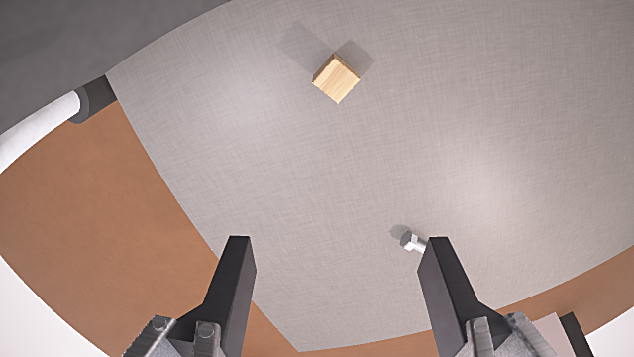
[request] How far would my fingertips travel in a straight line to get to the cube, in inches? Digits only.
[reply] 11.5
[request] After going 10 inches forward, am I still short of pixel x=367, y=178?
[reply] Yes.
[request] Tell me whether the jaws would still fall short of pixel x=476, y=5 once pushed 30 inches along their axis.
[reply] No.
[request] Pixel x=476, y=5 sideways from the fingers: how far, in inches? Digits only. Count right as positive.
[reply] +8.4
[request] How far does the TCP still need to travel forward to reach the level of pixel x=410, y=172, in inches? Digits only.
[reply] 13.1
[request] From the jaws, how far left or right is pixel x=367, y=178, in inches? Digits only. Count right as positive.
[reply] +2.8
